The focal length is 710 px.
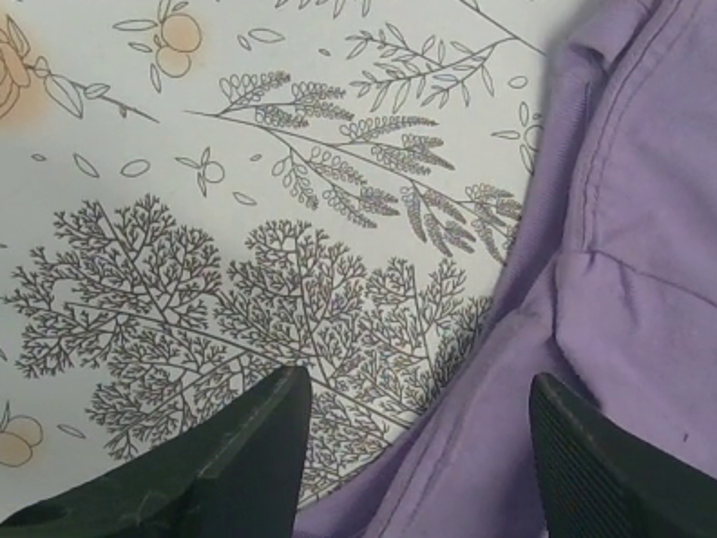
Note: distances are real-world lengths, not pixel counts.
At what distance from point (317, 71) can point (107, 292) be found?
83 millimetres

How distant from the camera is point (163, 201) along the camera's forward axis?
0.650ft

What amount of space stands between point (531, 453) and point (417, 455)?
38 mm

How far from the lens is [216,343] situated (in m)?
0.21

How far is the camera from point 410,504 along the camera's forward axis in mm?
221

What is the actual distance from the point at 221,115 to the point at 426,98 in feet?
0.19

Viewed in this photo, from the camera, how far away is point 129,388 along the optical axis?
0.664ft

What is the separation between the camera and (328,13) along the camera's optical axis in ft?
0.66

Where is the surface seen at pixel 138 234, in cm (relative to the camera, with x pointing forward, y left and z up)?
(19.8, 5.9, 0.9)

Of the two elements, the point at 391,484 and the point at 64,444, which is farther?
the point at 391,484

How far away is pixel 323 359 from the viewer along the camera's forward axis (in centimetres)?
21.3

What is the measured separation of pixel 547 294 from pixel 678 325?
0.06 m

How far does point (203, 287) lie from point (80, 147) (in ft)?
0.16

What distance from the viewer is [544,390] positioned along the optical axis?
0.416ft

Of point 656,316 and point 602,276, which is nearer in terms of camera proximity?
point 602,276

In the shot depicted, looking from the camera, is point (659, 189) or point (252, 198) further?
point (659, 189)

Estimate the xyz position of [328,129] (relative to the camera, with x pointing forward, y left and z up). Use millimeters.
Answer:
(205, 8, 39)

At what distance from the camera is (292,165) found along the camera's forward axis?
0.668ft

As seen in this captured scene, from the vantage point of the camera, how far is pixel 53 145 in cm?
19.1

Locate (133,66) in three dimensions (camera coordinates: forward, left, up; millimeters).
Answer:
(192, 58, 53)
